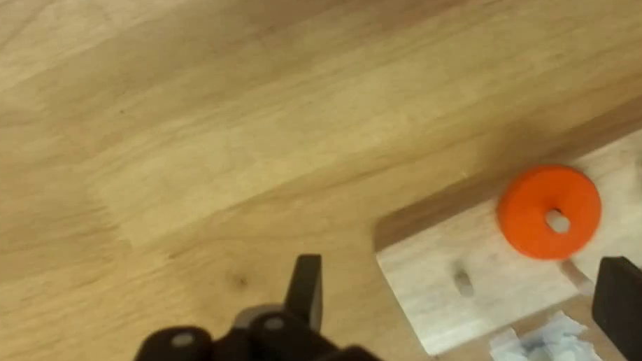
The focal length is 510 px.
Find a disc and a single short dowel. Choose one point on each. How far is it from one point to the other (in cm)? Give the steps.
Disc: at (545, 240), depth ~ 19.5 cm
Single short dowel: at (464, 284), depth ~ 20.9 cm
Difference in the image plane ~ 3.4 cm
Depth difference = 20.9 - 19.5 = 1.4 cm
Distance = sqrt(difference in the image plane**2 + depth difference**2) = sqrt(3.4**2 + 1.4**2) = 3.7 cm
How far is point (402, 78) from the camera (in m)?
0.196
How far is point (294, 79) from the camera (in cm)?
19.6
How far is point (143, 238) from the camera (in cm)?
21.6
